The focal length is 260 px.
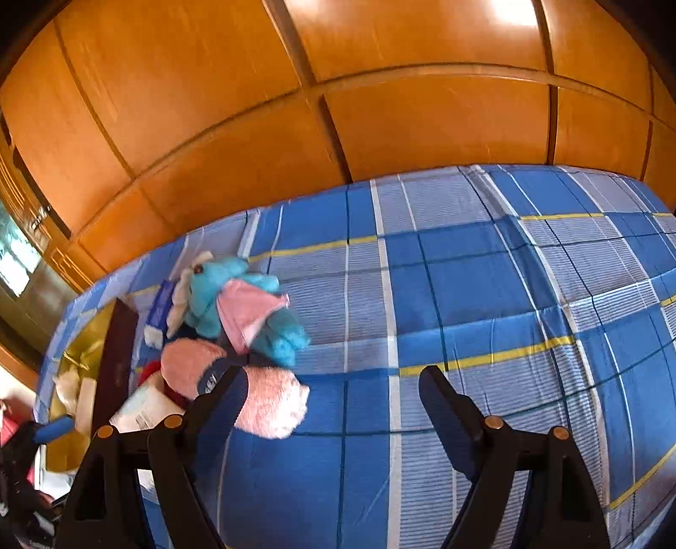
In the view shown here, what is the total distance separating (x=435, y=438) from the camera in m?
0.140

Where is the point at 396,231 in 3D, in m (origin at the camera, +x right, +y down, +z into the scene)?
(0.066, -0.049, 0.286)

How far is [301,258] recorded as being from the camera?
29.7 cm

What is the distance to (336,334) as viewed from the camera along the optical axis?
218mm

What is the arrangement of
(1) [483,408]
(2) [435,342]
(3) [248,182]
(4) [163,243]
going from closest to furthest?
(1) [483,408], (2) [435,342], (3) [248,182], (4) [163,243]

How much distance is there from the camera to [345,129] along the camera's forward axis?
1.134ft

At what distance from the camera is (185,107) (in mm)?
299

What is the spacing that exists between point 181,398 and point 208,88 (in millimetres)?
405

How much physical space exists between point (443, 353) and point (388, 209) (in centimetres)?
19.4

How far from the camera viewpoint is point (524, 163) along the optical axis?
0.336 meters

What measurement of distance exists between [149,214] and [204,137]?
234 millimetres

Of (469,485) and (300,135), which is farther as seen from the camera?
(300,135)

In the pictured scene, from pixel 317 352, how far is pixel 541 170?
0.424 m

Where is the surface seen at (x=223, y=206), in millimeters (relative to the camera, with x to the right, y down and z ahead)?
(-214, -131, 447)

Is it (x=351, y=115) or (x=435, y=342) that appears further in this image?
(x=351, y=115)

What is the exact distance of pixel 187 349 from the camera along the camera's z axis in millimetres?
183

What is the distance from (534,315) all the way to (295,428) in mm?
216

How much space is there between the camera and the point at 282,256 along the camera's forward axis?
30.9 cm

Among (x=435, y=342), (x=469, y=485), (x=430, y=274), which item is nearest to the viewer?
(x=469, y=485)

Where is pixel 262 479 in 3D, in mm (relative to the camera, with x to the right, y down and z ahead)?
(-56, 150, 144)

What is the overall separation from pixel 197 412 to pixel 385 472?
0.131m

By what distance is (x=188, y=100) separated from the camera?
0.292m

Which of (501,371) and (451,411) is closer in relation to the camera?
(451,411)
